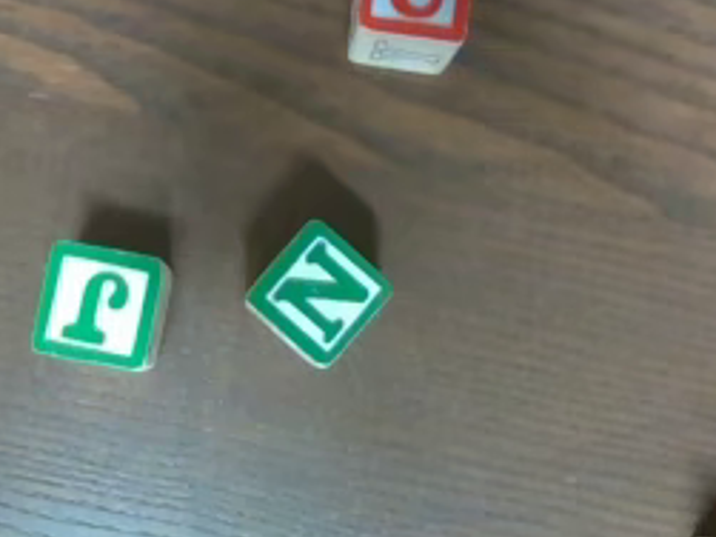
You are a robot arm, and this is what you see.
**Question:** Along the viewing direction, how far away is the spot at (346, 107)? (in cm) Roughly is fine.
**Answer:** 28

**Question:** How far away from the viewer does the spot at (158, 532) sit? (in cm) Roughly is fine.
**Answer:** 27

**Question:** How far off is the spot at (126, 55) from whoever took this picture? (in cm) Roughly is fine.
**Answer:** 28

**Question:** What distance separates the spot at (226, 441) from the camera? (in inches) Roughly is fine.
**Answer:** 11

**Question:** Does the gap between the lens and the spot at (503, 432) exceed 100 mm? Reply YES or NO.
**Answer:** YES

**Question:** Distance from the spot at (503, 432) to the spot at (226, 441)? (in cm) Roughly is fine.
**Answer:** 8

